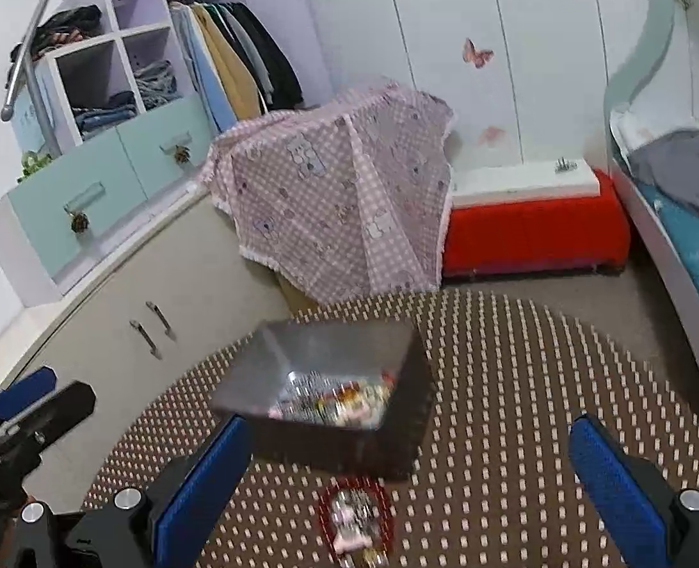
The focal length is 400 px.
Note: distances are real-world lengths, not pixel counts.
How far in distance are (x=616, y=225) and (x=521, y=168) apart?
1.514 feet

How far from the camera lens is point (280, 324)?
12.79 inches

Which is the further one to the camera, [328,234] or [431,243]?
[431,243]

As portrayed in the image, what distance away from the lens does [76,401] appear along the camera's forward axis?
0.153m

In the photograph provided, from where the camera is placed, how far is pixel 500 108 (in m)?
1.403

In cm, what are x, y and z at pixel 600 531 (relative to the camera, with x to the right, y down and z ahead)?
(13.8, 14.2, 15.9)

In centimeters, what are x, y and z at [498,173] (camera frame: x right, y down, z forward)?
(58.5, -44.9, 146.0)

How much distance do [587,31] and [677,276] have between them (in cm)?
102.1

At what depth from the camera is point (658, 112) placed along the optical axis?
110.5cm

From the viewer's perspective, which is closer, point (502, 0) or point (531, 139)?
point (502, 0)

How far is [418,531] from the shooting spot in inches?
8.11

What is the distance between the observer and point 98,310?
76.2cm

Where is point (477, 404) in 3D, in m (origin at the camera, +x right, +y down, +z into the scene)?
(0.093, 0.089, 0.272)

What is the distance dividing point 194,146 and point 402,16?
934 mm

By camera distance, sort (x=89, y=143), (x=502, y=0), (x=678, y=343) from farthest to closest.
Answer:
(x=502, y=0) → (x=678, y=343) → (x=89, y=143)

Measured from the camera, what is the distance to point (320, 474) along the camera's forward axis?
26.7cm

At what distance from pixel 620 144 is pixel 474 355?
1.334 m

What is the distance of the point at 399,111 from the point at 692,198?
0.941m

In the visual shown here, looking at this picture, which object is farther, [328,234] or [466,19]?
[466,19]

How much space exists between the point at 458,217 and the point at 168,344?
1.043m

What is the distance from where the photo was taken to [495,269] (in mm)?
1445

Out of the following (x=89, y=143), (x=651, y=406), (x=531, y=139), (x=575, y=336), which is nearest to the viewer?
(x=651, y=406)

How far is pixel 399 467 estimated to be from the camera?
0.759 ft
